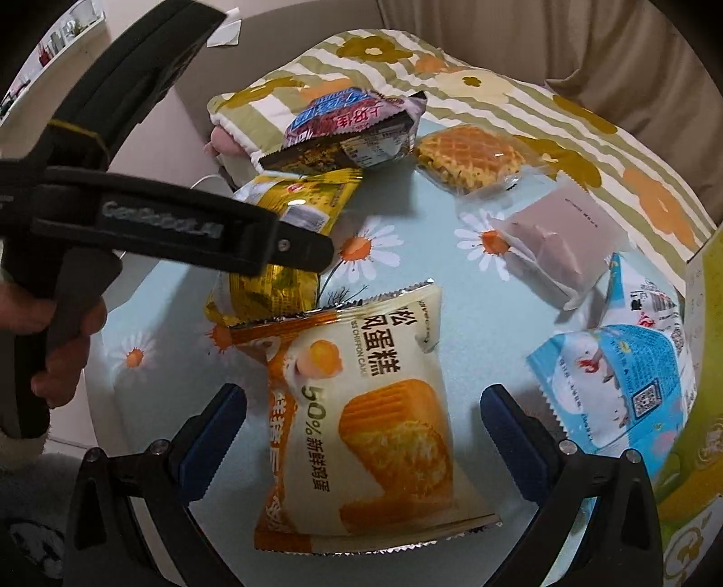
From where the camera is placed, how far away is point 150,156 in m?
0.76

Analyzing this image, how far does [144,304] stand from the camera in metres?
0.18

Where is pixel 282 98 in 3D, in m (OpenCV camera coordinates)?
(-0.225, -0.580, 0.592)

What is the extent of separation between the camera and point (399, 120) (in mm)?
130

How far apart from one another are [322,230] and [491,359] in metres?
0.11

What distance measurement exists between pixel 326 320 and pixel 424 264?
0.07 metres

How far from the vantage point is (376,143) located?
0.15m

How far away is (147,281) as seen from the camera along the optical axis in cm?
19.8

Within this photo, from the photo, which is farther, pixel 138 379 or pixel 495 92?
pixel 495 92

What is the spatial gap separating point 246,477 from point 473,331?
0.464ft

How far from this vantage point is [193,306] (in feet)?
0.57

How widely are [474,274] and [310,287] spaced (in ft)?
0.30

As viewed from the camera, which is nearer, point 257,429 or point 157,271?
point 257,429

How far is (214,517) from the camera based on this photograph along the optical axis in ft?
0.33

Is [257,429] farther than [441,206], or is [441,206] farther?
[441,206]

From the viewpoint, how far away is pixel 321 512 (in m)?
0.08

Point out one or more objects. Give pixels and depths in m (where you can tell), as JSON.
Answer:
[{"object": "cake pack", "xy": [375, 425]}, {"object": "waffle", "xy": [470, 156], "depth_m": 0.175}]

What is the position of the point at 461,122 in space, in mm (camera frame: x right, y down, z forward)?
(251, -463, 555)
